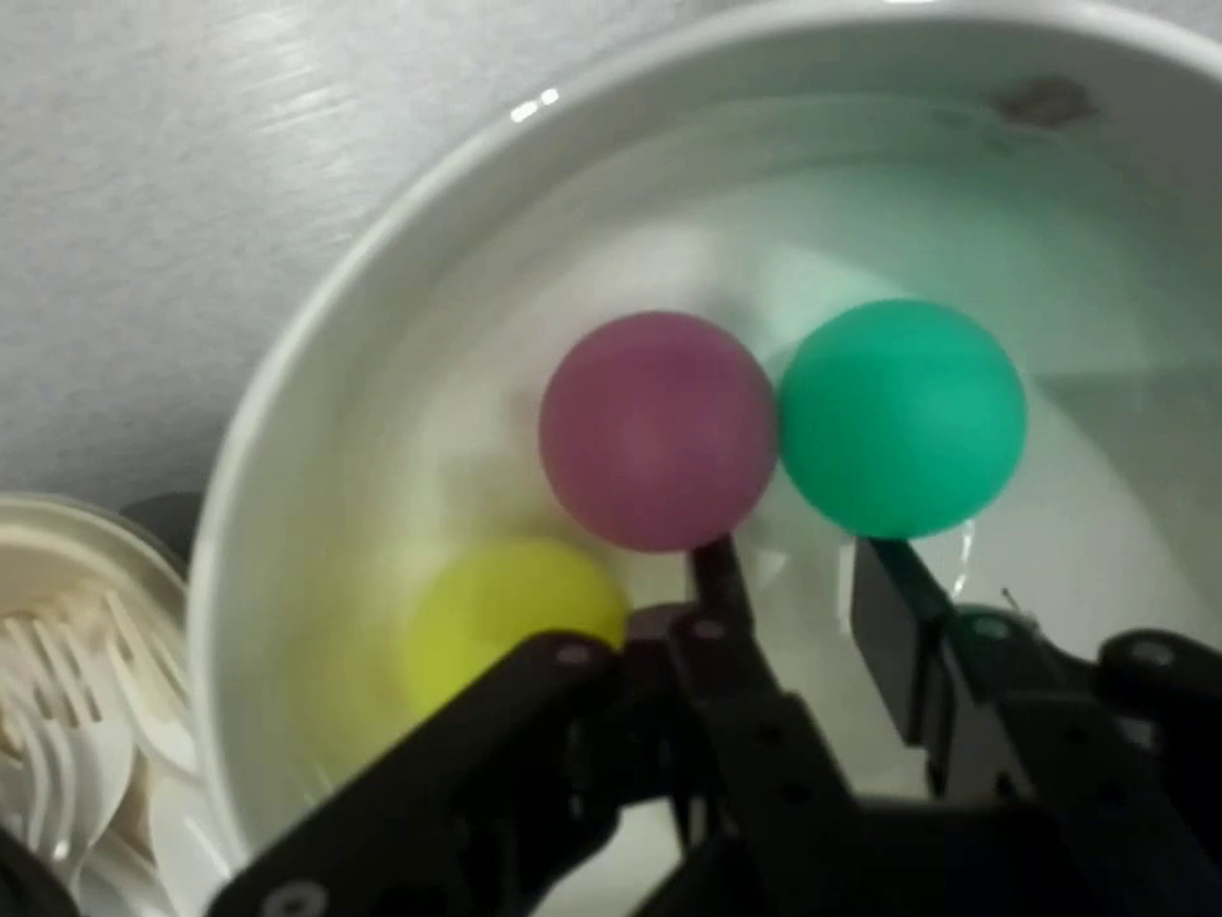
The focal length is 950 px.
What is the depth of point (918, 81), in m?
0.122
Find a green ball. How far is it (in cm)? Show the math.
Location: (901, 421)
Opposite edges: (779, 426), (1026, 412)
Apparent size = sqrt((1026 - 779)^2 + (426 - 412)^2) = 247 px
Real size: about 3.8 cm
Depth = focal length * real size / apparent size = 950 * 3.8 / 247 = 14.6 cm
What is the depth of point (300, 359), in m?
0.125
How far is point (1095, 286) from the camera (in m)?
0.152
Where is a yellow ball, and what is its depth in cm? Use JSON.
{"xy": [512, 605], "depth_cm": 15.6}
